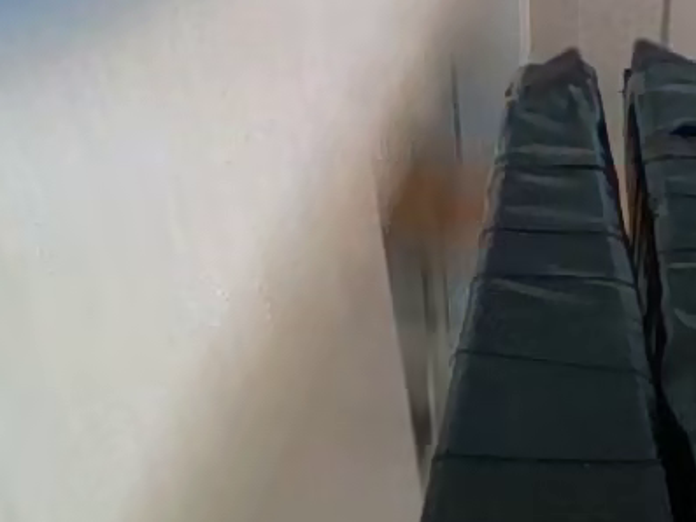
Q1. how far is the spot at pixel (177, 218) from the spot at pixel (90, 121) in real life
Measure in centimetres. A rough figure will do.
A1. 5 cm.

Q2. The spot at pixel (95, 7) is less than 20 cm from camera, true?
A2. No.

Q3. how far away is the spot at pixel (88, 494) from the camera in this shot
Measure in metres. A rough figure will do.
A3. 0.26 m.

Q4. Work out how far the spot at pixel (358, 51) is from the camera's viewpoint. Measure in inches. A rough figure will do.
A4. 14 in.

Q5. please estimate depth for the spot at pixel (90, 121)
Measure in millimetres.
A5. 341 mm.

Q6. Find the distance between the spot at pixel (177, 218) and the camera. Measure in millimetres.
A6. 311 mm.

